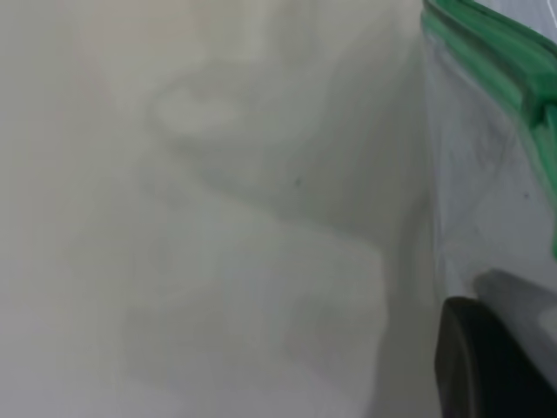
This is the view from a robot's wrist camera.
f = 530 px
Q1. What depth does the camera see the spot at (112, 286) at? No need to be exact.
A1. 247 millimetres

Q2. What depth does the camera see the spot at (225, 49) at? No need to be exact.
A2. 313 millimetres

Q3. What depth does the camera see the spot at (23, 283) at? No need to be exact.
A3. 252 millimetres

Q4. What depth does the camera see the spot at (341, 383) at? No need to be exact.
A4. 215 millimetres

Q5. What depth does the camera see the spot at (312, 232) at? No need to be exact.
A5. 252 millimetres

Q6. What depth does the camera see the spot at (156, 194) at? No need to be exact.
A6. 269 millimetres

